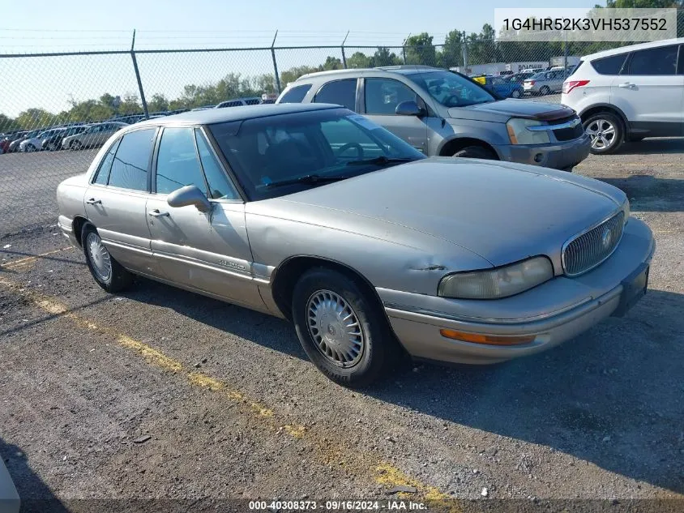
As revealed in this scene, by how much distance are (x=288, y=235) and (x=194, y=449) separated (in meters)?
1.27

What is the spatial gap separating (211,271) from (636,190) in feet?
19.0

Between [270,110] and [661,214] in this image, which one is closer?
[270,110]

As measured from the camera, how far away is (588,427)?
3069mm

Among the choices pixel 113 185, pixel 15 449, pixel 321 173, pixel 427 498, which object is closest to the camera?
pixel 427 498

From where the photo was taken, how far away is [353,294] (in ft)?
10.9

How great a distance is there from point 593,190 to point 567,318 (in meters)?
1.20

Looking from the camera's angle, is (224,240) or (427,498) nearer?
(427,498)

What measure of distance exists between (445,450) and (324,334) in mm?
988

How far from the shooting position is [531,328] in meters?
2.90

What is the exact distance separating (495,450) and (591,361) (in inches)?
41.3

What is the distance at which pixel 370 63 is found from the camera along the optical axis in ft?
57.6

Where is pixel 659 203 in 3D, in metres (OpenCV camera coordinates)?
(3.55, -0.59, 6.95)

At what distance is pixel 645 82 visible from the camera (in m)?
9.60

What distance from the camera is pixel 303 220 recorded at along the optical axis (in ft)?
11.7

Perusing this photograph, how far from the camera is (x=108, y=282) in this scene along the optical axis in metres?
5.74

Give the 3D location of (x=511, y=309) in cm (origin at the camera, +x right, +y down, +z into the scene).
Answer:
(79, 25, 290)

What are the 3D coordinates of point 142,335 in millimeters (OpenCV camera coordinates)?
(-1555, 618, 4827)

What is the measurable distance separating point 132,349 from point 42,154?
43.7 ft

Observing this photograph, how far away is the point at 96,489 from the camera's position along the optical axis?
3.04 metres

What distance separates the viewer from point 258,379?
155 inches

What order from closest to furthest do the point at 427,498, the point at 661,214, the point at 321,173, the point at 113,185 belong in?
1. the point at 427,498
2. the point at 321,173
3. the point at 113,185
4. the point at 661,214
